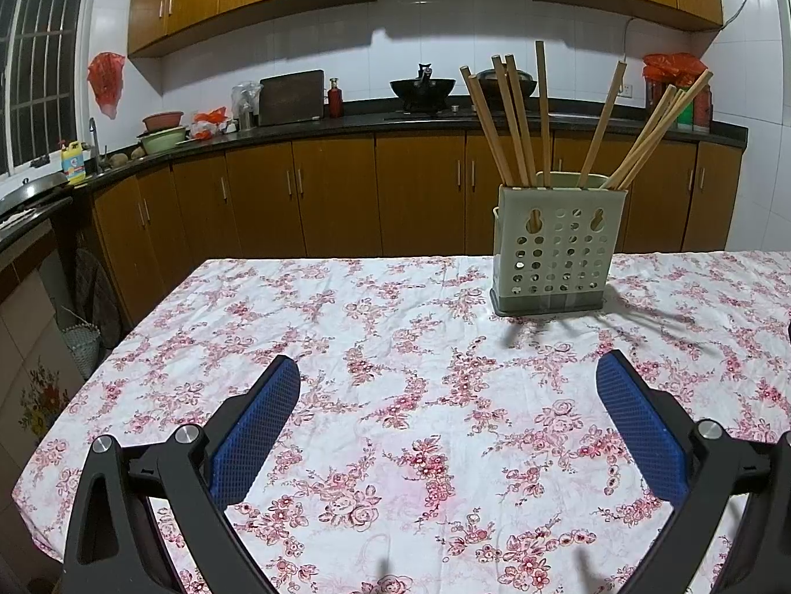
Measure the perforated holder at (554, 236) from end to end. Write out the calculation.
Actual size ≈ 15.7 cm
Edges: (556, 312), (561, 172)
Size in the image = √((561 − 556)² + (312 − 172)²) = 140 px
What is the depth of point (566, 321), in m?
0.372
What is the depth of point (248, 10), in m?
1.371
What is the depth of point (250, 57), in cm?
173.1
